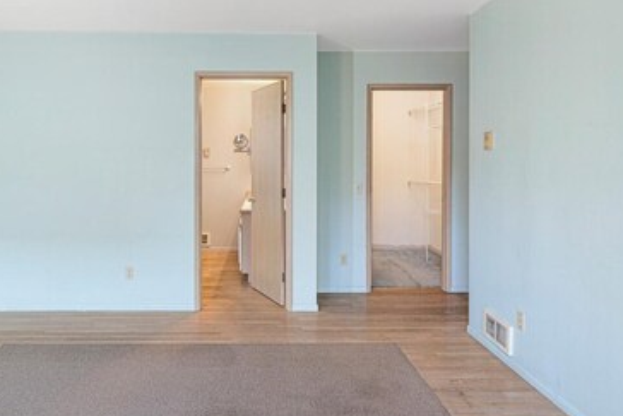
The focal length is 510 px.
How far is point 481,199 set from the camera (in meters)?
3.78

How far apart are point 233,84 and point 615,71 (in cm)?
569

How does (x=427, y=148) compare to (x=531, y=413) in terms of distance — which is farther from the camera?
(x=427, y=148)

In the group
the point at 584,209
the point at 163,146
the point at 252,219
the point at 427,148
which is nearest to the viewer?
the point at 584,209

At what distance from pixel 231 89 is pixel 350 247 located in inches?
133

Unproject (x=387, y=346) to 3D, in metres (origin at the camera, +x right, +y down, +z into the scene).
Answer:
(0.52, 0.97, 3.63)

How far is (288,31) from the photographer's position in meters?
4.21

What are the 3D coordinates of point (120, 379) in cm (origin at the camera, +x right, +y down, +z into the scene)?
(-114, 101, 291)

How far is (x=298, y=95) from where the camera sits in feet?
14.2

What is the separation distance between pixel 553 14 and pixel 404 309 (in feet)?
8.83

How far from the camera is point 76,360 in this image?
3173 millimetres

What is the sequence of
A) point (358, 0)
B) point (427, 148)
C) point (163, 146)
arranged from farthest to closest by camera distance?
point (427, 148) → point (163, 146) → point (358, 0)

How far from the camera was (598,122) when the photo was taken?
247 centimetres

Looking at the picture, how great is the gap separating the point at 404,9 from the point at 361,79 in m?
1.49

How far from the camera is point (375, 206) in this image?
8.03m

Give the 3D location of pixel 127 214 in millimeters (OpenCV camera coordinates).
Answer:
(-1599, 60, 4237)

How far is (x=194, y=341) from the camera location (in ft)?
11.8

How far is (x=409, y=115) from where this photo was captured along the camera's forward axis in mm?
8100

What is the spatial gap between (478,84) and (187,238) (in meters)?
2.60

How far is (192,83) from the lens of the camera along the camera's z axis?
4.23 meters

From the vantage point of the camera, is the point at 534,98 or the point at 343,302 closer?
the point at 534,98

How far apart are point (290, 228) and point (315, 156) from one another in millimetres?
660

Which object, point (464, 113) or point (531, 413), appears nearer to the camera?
point (531, 413)
